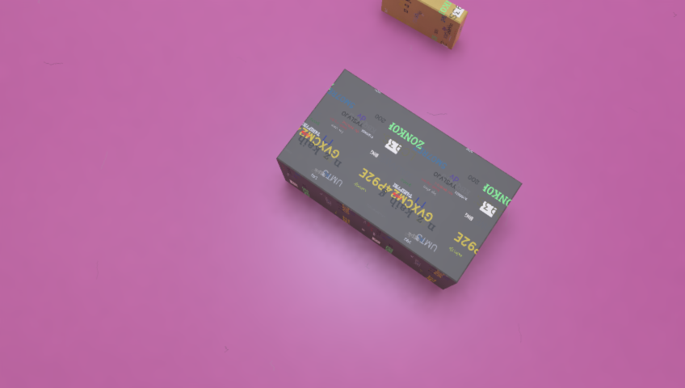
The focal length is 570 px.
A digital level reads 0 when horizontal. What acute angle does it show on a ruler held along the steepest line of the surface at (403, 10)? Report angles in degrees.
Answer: 90
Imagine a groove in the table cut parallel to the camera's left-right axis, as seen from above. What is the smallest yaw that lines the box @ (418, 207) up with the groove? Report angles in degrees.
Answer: 35
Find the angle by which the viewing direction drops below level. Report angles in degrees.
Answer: 76
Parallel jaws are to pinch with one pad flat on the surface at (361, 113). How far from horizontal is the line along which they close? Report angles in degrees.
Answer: 90
